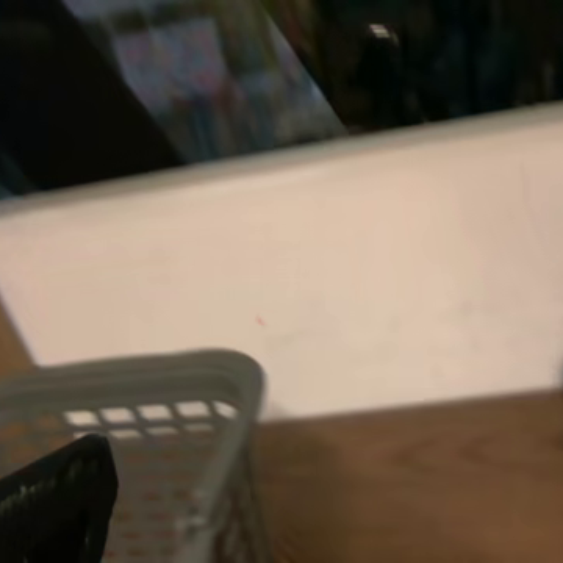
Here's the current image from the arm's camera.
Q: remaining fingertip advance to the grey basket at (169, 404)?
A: 0.268 m.
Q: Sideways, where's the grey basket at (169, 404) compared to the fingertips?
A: Left by 0.155 m.
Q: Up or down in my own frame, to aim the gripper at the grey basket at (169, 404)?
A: Down.
